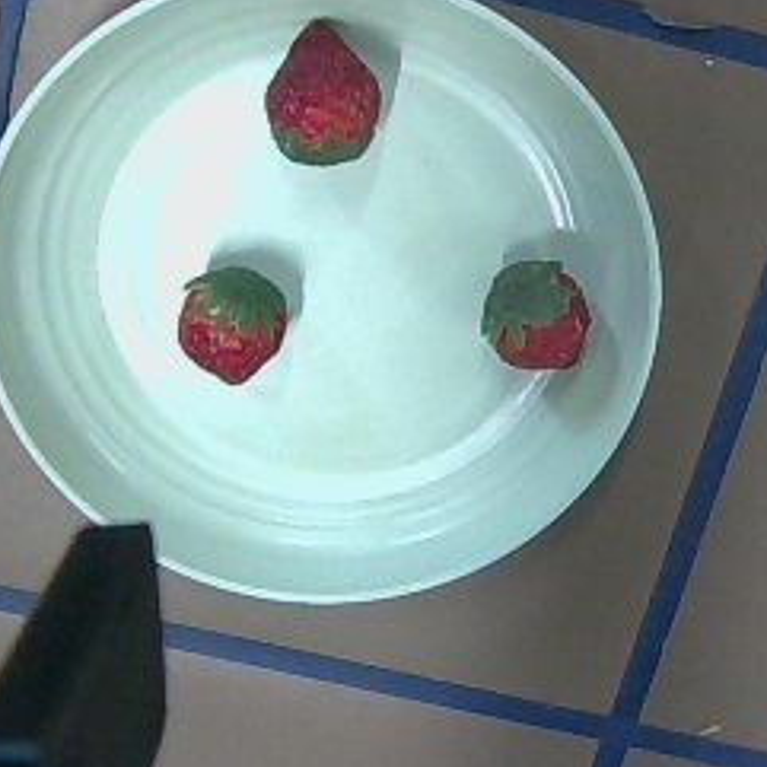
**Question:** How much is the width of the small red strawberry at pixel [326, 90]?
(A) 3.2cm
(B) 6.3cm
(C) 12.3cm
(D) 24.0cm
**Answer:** A

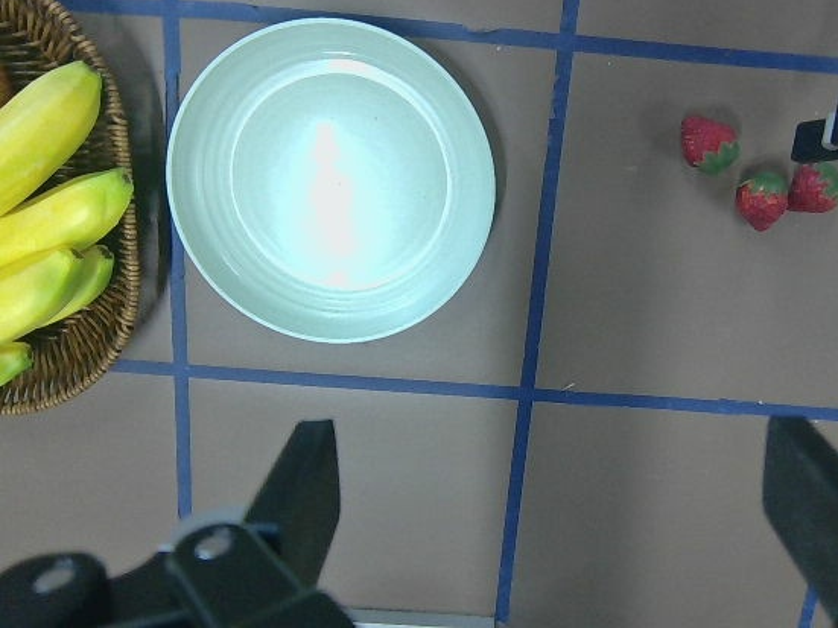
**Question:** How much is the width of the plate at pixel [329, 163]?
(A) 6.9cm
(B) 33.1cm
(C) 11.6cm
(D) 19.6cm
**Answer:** D

